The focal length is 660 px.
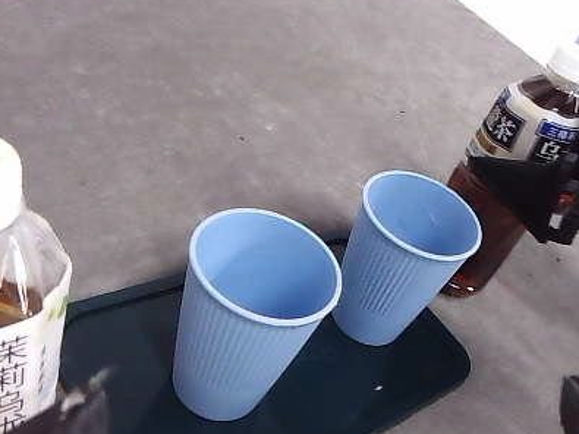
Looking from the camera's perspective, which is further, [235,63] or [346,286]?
[235,63]

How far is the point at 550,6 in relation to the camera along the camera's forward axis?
1.497 m

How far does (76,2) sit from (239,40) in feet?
0.574

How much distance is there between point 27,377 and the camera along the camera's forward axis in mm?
237

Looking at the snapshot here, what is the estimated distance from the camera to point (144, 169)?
56.0 cm

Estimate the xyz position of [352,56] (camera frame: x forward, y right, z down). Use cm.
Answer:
(84.9, 8.0, -20.4)

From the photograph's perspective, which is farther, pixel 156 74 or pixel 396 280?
pixel 156 74

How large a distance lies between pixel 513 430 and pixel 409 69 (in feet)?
1.754

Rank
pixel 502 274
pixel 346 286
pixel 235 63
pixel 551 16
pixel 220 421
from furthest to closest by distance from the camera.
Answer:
pixel 551 16
pixel 235 63
pixel 502 274
pixel 346 286
pixel 220 421

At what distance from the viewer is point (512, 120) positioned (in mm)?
454

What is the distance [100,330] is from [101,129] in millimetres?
218

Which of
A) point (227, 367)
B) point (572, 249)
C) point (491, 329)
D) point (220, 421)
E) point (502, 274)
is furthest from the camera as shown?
point (572, 249)

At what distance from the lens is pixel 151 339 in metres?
0.431

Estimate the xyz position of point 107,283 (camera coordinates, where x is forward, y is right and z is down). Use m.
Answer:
(0.458, -0.122, 0.045)

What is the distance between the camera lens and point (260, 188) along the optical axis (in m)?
0.589

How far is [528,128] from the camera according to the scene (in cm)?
44.8

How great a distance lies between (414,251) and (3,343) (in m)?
0.250

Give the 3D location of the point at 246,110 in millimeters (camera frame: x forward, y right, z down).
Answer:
(677, -42, -107)

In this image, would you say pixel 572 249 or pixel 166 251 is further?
pixel 572 249

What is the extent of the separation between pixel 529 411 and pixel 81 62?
499 millimetres

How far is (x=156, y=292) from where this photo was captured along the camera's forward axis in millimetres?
458

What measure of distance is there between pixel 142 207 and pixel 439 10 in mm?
734

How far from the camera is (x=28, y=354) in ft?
0.754
